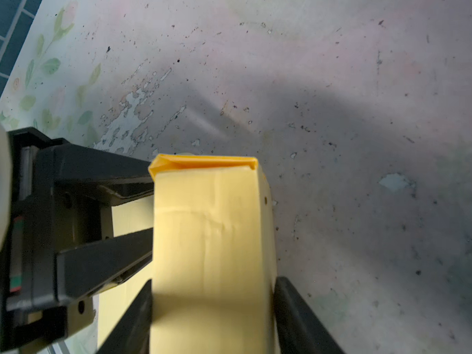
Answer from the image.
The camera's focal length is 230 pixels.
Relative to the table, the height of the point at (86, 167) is 10.2cm.
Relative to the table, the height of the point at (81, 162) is 10.3cm.
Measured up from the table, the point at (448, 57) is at 0.0cm.
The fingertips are 8.7cm off the table.
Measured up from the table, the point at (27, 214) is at 11.9cm.
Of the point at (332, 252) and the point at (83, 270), the point at (332, 252) is lower.
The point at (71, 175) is 10.7cm above the table.
